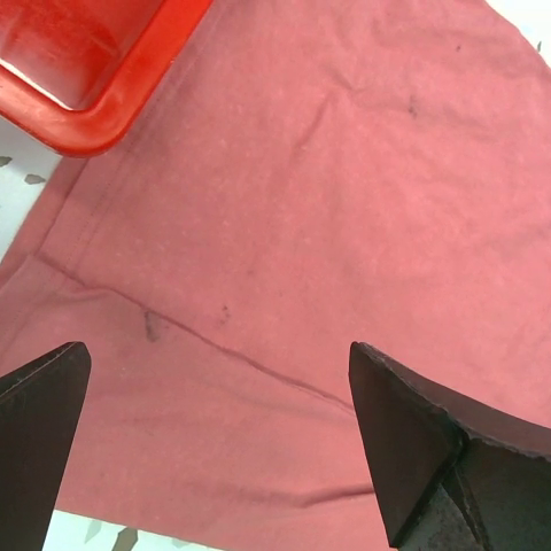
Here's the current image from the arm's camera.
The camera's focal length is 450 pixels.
Q: If this picture were projected onto a screen, which side would the red tray at pixel (69, 68) be on for the audience in front: right or left? Answer in JSON.
A: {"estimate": "left"}
Q: Moving the cloth at pixel (373, 171) which way, right or left, would make it more off-centre in the picture? Answer in JSON.
A: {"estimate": "right"}
Q: Is the right half of the image free of the part of the cloth at pixel (373, 171)? Answer in JSON.
A: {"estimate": "no"}
